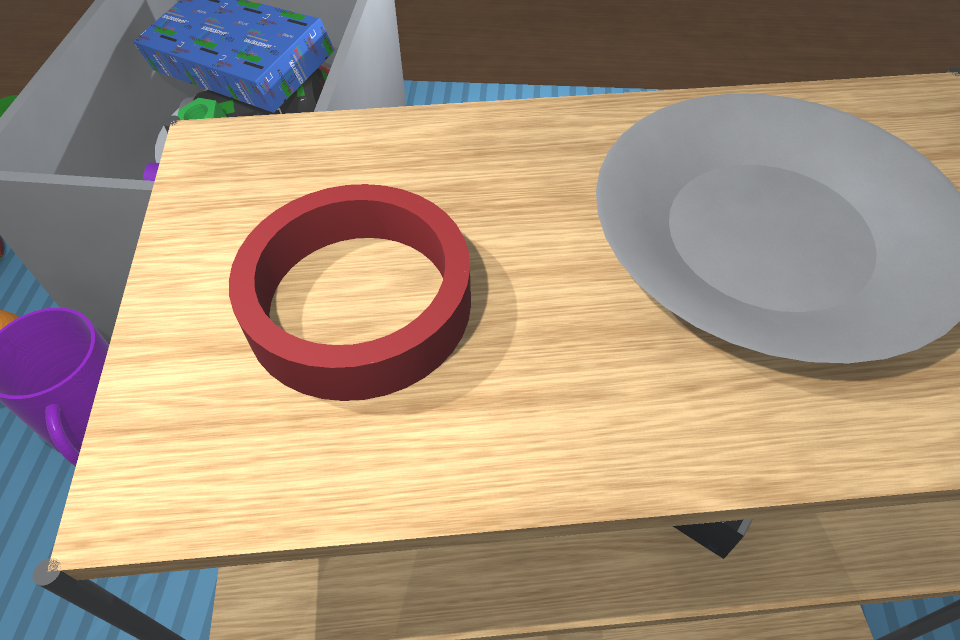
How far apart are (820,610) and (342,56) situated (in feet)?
1.949

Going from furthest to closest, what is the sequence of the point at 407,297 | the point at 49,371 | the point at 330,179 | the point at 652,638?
the point at 49,371 > the point at 652,638 > the point at 330,179 > the point at 407,297

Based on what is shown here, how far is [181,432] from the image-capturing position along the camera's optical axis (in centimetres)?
26.1

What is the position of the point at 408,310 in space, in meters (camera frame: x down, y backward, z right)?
(-0.004, -0.294, -0.030)

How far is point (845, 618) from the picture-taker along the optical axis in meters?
0.523

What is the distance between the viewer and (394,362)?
0.835ft

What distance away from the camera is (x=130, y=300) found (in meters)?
0.298

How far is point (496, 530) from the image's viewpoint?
0.238 meters

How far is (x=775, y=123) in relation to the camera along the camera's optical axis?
34.3 centimetres

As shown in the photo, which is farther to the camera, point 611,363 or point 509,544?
point 509,544

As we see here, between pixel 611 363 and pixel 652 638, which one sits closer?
pixel 611 363

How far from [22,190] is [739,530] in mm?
545

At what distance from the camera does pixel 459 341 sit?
11.18 inches

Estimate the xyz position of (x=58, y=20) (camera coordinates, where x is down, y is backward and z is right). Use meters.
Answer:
(-0.939, -2.168, -1.321)

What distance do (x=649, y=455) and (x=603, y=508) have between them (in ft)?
0.090

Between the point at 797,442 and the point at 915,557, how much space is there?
0.675 feet

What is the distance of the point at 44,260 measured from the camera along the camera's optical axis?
588 mm

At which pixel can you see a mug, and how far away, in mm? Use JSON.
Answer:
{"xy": [45, 363], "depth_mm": 622}
